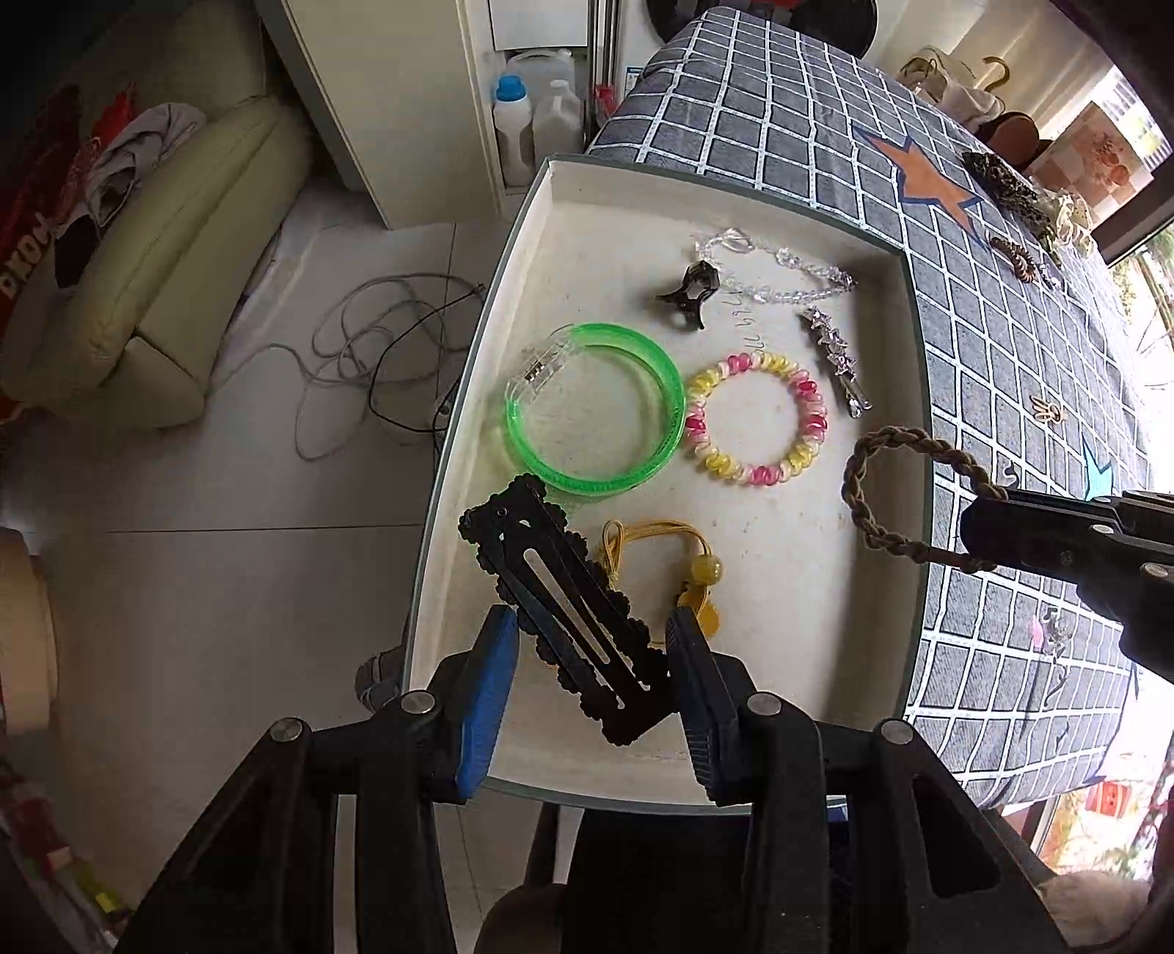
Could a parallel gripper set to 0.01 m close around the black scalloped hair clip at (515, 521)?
no
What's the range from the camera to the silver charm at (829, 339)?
20.6 cm
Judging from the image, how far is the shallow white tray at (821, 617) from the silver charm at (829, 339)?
14.3 cm
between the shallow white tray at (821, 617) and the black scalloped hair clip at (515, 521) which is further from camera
the shallow white tray
